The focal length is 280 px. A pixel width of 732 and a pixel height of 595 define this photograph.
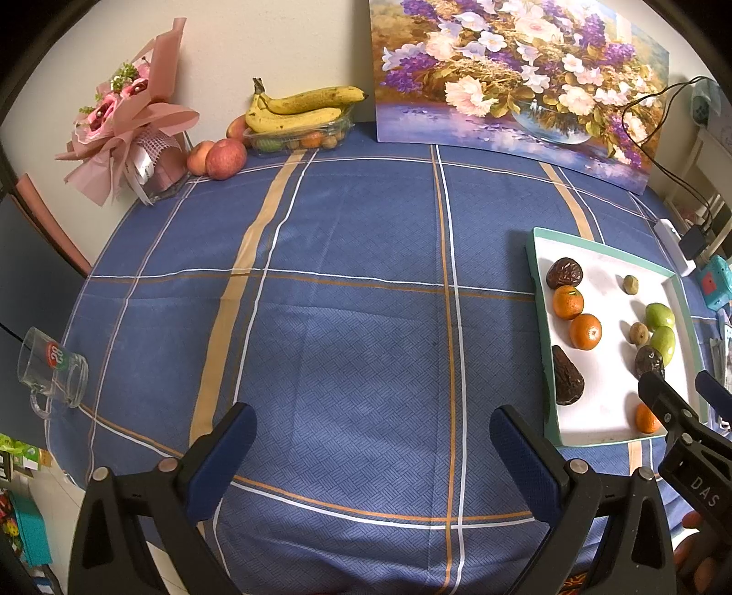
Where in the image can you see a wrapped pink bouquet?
(128,124)

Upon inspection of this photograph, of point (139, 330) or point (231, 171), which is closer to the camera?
point (139, 330)

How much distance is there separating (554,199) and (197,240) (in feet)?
1.678

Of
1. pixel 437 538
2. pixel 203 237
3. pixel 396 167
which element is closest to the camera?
pixel 437 538

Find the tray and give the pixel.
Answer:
[604,426]

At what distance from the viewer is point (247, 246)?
1.007 ft

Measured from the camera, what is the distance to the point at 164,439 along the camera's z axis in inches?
8.12

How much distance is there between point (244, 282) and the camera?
28.2 cm

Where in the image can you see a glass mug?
[53, 373]

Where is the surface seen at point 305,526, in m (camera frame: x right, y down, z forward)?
(-0.050, 0.161, 0.173)

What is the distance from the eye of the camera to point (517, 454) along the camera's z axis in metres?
0.079

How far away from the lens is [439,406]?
21.4 cm

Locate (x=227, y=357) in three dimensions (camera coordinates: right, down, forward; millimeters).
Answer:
(-137, 34, 244)

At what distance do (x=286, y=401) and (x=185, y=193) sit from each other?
43.5 centimetres

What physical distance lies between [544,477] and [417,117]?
47.7 cm

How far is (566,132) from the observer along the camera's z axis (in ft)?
1.026

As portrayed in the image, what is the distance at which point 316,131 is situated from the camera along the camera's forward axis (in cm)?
36.9

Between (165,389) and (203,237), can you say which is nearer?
(165,389)

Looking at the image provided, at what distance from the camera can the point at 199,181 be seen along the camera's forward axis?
0.405 m

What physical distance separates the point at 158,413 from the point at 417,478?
0.257 m
